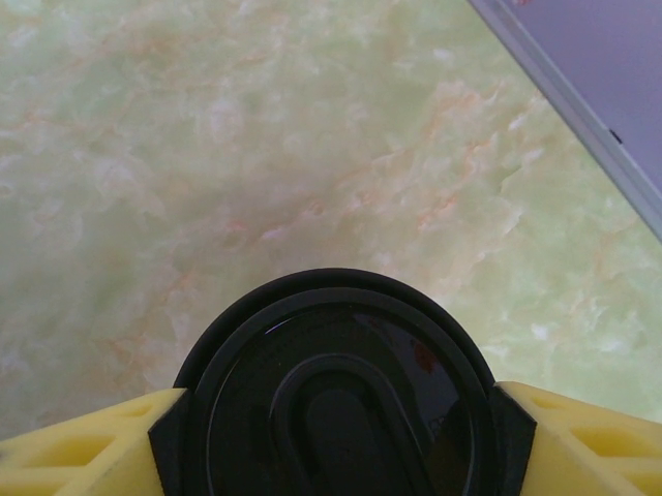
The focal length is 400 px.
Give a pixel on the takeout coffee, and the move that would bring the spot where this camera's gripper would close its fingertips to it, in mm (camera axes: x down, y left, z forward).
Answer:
(331, 351), offset (-12, 2, 2)

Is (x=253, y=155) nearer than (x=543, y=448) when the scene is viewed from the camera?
No

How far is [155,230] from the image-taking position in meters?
0.244

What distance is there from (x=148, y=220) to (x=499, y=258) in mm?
215

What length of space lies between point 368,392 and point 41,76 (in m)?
0.310

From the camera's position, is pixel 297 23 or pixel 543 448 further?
pixel 297 23

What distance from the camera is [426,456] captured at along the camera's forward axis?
88 millimetres

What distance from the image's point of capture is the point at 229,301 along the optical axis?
9.20 inches

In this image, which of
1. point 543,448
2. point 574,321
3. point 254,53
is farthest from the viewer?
point 254,53

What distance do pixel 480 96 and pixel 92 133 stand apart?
0.851ft

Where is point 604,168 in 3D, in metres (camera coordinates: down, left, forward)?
(-0.053, -0.179, 0.264)

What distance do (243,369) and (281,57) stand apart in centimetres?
24.6

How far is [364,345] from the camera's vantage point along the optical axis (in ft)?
0.313

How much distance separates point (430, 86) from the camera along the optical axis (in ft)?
0.903

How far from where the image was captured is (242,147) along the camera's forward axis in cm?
26.0

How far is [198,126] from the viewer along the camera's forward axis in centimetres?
26.3

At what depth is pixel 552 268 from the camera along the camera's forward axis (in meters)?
0.244

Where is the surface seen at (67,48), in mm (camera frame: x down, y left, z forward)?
(-139, 184, 276)
